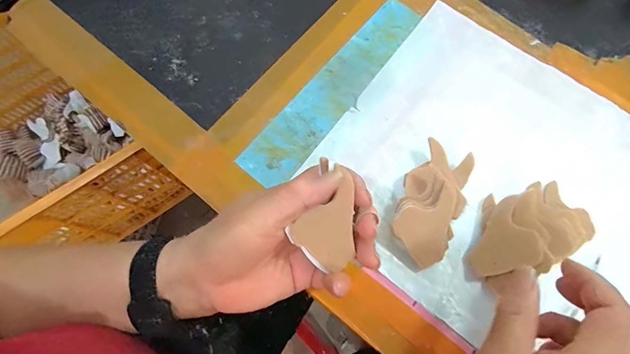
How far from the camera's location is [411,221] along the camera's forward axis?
0.296 meters

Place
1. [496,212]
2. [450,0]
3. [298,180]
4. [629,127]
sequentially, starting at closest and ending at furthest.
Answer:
1. [298,180]
2. [496,212]
3. [629,127]
4. [450,0]

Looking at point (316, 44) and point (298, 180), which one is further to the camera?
point (316, 44)

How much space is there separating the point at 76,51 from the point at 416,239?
374 mm

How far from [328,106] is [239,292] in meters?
0.199

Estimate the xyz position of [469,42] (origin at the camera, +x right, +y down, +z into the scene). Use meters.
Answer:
(0.161, -0.140, 0.370)

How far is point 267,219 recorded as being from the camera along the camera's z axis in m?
0.228

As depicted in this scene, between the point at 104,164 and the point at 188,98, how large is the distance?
29.3cm

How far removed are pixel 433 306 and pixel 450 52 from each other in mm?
251

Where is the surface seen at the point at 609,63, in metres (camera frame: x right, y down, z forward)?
(0.302, -0.116, 0.364)

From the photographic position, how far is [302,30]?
1.251ft

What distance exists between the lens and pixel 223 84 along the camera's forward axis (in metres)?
0.366

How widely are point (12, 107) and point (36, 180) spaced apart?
16.7cm

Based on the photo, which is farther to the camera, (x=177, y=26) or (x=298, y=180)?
(x=177, y=26)

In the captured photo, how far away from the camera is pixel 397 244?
1.039 feet

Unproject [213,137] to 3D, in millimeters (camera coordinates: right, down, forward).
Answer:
(-100, -39, 350)

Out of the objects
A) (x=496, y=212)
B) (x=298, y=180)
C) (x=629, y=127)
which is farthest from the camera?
(x=629, y=127)

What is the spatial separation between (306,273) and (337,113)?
0.541 feet

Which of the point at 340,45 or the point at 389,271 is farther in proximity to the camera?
the point at 340,45

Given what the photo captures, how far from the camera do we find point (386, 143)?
0.345 m

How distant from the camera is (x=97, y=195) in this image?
63.9 cm

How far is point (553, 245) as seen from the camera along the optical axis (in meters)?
0.285

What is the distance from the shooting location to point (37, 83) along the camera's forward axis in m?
0.781
